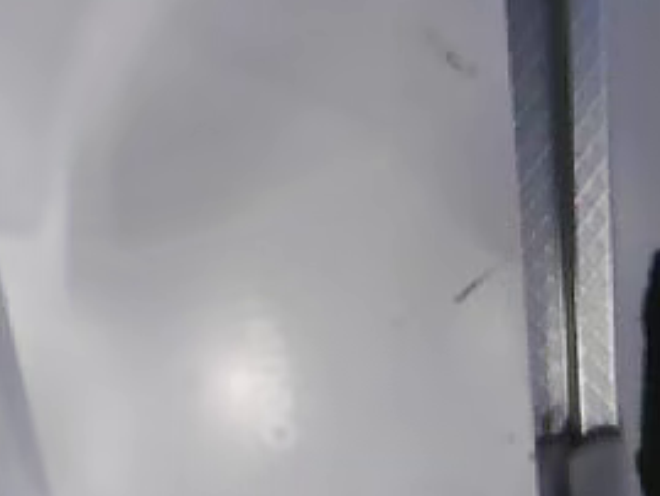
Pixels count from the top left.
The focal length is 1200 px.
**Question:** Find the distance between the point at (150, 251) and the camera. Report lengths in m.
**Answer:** 0.141

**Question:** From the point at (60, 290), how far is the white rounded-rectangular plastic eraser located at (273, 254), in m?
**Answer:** 0.025

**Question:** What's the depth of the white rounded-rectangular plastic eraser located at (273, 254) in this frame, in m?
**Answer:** 0.141

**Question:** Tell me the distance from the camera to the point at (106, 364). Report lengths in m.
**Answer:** 0.147

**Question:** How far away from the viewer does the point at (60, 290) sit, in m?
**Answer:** 0.143

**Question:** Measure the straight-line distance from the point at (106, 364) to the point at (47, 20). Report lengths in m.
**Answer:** 0.042

